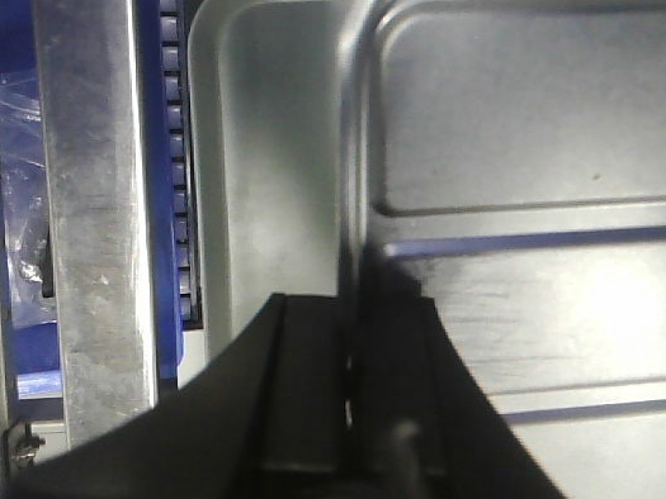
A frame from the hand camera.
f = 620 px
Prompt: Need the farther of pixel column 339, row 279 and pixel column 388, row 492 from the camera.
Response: pixel column 339, row 279

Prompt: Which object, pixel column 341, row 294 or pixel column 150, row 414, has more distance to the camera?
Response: pixel column 341, row 294

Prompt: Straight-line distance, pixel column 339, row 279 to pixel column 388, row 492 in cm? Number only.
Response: 4.8

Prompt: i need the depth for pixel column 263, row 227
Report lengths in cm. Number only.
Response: 23.8

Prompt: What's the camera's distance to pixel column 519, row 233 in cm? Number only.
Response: 13.2

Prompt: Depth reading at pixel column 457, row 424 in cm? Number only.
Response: 7.9

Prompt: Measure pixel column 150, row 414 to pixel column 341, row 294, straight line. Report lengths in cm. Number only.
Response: 4.4

